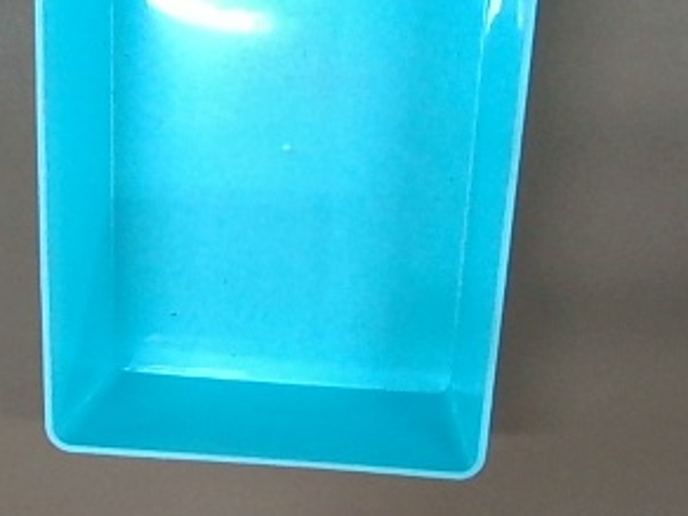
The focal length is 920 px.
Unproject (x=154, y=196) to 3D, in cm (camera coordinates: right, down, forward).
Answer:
(-11.8, -3.8, 56.5)

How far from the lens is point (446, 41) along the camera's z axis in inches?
21.34

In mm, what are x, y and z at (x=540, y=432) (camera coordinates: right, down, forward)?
(128, 114, 597)

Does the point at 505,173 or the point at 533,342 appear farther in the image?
the point at 533,342

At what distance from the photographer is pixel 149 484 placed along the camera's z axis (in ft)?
2.001

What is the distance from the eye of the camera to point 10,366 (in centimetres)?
59.3

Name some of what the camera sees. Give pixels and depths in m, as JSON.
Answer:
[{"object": "blue container", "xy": [288, 142], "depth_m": 0.557}]

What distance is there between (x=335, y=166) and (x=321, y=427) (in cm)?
15.8

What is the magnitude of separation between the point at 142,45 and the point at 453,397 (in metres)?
0.285

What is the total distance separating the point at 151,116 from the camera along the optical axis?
55.4 centimetres

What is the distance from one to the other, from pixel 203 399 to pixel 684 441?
31.3 cm

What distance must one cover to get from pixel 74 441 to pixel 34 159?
0.587 feet

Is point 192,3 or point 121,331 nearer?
point 192,3

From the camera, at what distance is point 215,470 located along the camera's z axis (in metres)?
0.607

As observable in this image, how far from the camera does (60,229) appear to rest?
0.490 metres

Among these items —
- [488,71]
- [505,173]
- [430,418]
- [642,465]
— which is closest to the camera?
[505,173]

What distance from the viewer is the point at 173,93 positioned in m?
0.551

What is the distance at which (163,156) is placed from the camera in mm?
560
